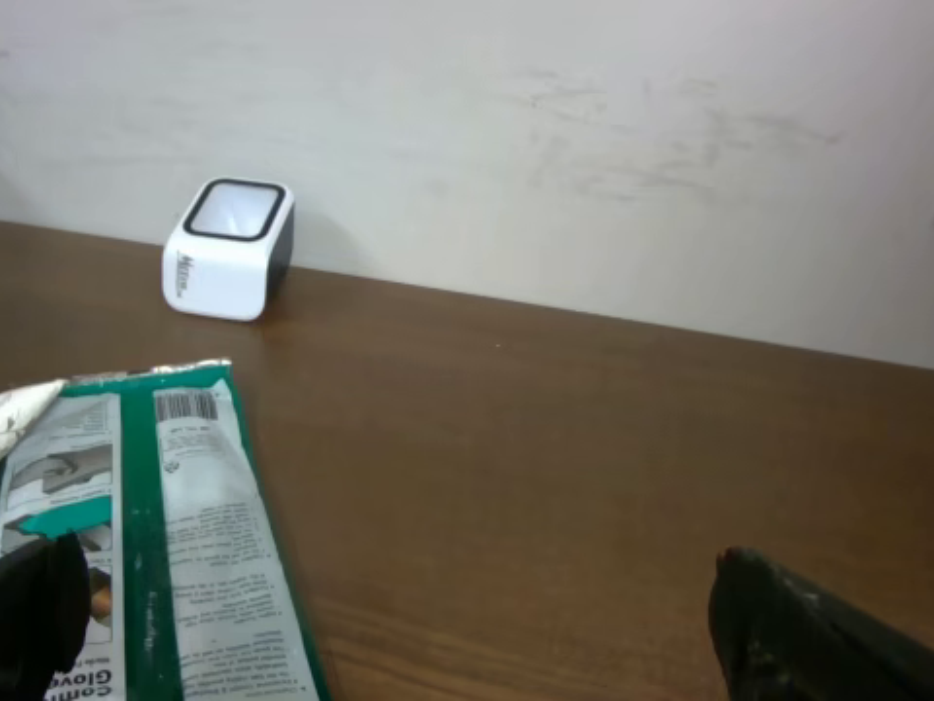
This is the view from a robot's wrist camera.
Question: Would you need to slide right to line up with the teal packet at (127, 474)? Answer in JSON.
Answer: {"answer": false}

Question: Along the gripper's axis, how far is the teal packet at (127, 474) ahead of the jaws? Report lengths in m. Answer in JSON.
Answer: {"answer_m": 0.208}

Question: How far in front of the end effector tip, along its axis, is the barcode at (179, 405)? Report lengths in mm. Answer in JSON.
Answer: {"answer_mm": 275}

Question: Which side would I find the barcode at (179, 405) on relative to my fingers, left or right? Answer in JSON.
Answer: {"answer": "left"}

